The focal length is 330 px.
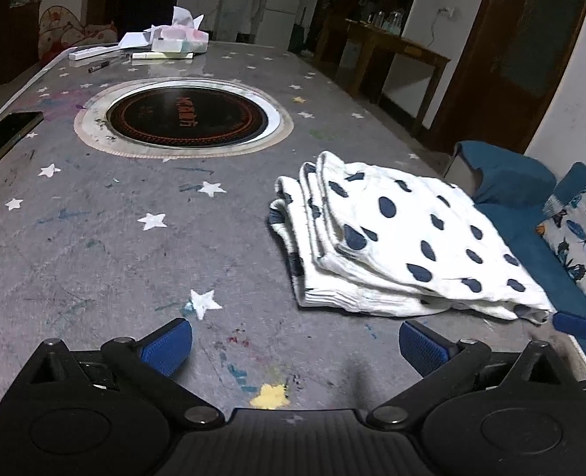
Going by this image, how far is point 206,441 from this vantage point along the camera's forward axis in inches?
2.08

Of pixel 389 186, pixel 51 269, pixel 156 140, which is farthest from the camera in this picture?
pixel 156 140

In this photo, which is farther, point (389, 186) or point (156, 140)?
point (156, 140)

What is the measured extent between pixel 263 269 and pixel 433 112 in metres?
2.640

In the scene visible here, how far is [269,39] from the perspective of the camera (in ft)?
12.737

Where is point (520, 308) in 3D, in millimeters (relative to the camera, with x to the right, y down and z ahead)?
(215, 66, 246)

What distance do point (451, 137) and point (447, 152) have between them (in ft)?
0.446

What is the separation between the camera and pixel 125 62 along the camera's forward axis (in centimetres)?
56.5

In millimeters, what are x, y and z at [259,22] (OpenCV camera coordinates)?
(-468, -2935, 3687)

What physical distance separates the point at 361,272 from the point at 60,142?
0.367 metres

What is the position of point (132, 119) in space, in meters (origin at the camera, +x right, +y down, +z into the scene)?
(-0.218, -0.162, 0.381)

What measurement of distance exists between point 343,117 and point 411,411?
1.737 feet

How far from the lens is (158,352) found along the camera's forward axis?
106 mm

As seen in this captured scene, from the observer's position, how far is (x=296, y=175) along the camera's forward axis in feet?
1.142

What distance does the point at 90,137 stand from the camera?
12.76 inches

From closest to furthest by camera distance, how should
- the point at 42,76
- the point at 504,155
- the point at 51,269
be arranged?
the point at 51,269 < the point at 42,76 < the point at 504,155

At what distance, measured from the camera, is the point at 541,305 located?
240 millimetres

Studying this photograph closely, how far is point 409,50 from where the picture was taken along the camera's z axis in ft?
6.438

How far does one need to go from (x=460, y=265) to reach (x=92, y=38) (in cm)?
358.5

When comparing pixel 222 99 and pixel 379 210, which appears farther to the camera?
pixel 222 99

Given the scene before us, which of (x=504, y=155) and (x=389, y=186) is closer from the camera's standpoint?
(x=389, y=186)

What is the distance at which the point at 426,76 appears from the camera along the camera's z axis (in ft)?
7.692
